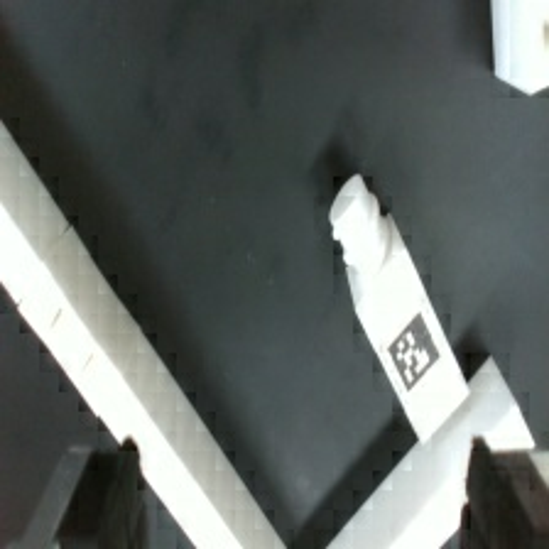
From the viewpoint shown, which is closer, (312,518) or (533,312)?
(533,312)

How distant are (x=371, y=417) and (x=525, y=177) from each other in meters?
0.116

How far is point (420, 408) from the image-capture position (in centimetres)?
20.8

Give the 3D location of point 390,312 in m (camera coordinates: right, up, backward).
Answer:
(0.057, -0.012, -0.197)

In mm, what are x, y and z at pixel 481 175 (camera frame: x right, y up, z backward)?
(110, 29, -211)

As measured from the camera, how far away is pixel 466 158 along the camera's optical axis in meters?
0.209

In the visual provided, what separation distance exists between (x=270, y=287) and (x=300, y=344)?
2.8 cm

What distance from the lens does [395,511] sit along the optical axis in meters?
0.237

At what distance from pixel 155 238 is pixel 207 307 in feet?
0.120

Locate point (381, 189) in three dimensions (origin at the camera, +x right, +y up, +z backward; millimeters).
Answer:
(57, 25, -213)

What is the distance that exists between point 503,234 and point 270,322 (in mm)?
135

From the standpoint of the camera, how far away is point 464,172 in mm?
211

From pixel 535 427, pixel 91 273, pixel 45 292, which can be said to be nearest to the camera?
pixel 45 292

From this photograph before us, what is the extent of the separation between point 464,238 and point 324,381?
3.65 inches

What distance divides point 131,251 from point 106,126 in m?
0.041

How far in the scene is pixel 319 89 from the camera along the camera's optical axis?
0.661ft

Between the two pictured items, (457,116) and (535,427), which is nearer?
(457,116)

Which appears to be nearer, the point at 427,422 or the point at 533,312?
the point at 427,422

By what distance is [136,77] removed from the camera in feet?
0.657

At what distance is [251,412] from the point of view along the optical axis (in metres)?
0.245

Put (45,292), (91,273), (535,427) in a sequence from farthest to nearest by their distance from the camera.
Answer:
(535,427), (91,273), (45,292)

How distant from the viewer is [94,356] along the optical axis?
199mm

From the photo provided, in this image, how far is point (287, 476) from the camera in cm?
25.6
